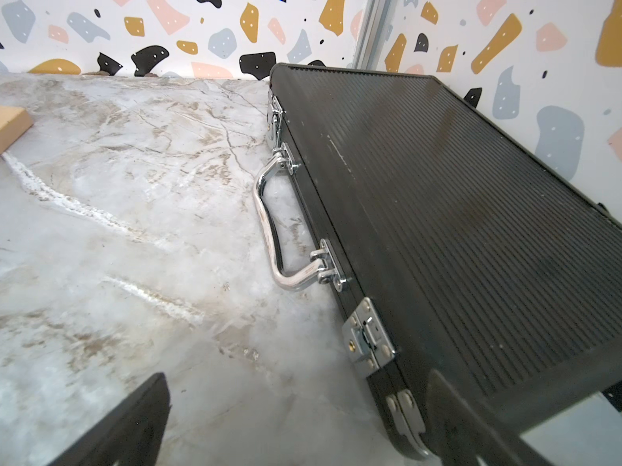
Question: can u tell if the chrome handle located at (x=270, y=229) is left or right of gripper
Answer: It's left for the chrome handle located at (x=270, y=229).

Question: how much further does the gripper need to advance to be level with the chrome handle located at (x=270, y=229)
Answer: I'd say 0.122 meters.

